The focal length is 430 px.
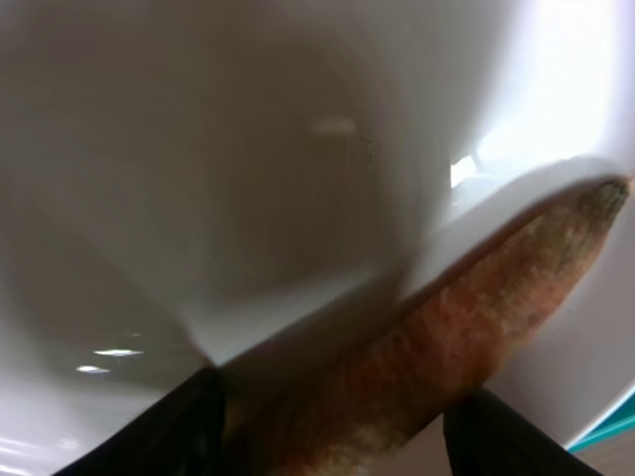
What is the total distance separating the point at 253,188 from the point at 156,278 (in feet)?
0.090

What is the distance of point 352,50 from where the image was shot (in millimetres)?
66

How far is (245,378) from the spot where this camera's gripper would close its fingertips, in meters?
0.019

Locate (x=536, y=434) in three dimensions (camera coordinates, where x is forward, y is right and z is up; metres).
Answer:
(0.064, 0.034, -0.030)

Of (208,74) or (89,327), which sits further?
(89,327)

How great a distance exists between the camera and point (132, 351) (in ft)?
0.311

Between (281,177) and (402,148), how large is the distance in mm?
22

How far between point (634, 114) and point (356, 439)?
0.259ft

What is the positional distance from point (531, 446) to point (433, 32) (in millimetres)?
63

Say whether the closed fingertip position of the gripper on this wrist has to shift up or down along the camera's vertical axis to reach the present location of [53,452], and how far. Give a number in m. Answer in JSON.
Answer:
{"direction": "down", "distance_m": 0.019}

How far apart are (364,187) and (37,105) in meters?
0.054

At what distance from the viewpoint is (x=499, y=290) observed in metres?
0.081

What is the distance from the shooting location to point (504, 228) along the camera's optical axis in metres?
0.084

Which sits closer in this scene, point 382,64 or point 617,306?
point 382,64

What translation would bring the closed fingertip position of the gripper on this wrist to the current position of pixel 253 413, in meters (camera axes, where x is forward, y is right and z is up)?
(0.000, -0.017, -0.005)

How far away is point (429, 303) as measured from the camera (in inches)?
3.38

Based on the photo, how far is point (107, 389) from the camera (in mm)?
100

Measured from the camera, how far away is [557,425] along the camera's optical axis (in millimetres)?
89

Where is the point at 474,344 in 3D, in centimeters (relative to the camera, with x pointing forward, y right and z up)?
(8.1, 3.0, -2.0)

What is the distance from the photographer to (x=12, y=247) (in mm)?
81

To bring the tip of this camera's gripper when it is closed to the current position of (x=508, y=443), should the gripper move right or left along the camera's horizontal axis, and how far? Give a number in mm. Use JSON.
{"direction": "right", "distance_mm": 25}

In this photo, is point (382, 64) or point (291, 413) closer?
point (382, 64)

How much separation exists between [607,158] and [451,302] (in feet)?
0.129

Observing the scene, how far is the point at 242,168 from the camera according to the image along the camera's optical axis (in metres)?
0.075

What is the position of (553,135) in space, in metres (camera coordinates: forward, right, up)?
(0.075, 0.042, 0.018)
